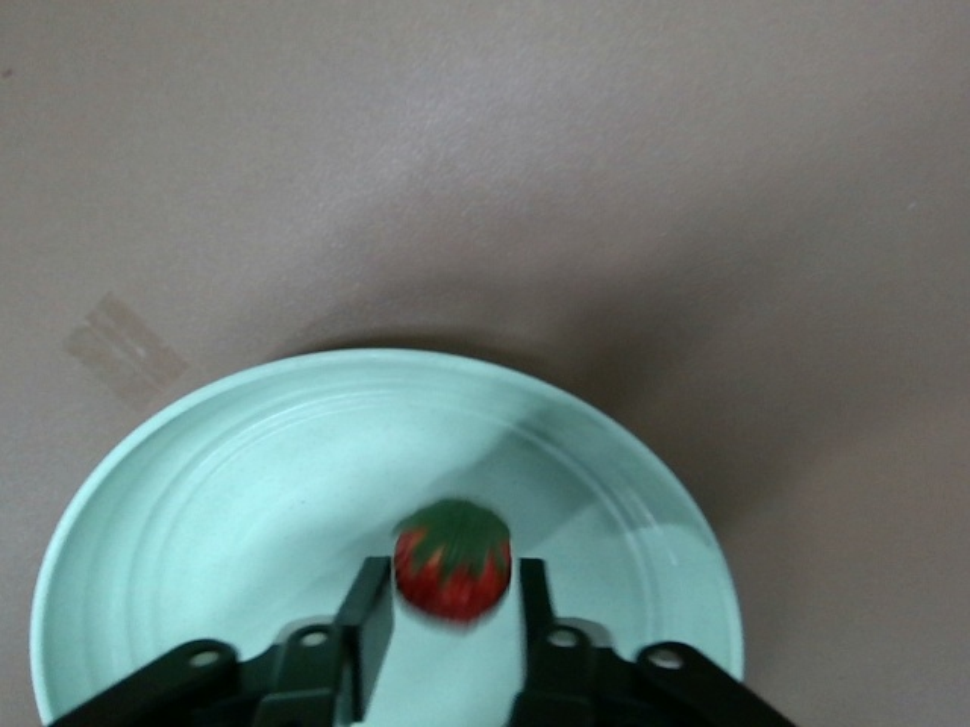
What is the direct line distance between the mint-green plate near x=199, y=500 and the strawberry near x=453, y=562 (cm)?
8.0
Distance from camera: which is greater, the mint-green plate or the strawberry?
mint-green plate
